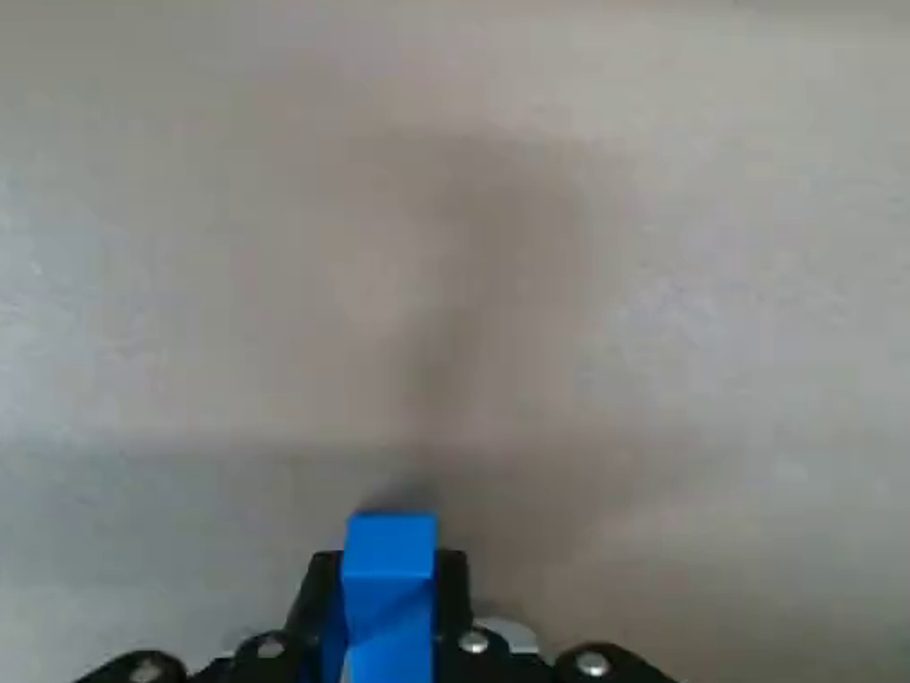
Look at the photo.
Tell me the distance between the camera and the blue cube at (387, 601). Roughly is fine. 14 cm
